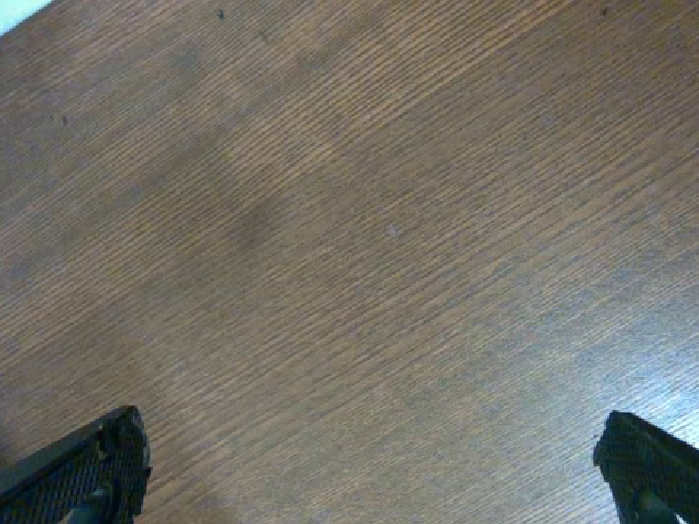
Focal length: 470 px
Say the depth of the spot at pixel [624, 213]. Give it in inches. 8.3 inches
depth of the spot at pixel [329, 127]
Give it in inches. 9.0 inches
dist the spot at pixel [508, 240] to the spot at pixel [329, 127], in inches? 4.0 inches
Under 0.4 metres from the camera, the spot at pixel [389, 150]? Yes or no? yes
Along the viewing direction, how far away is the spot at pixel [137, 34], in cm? 24.3 centimetres
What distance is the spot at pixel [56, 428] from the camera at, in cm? 24.2 centimetres
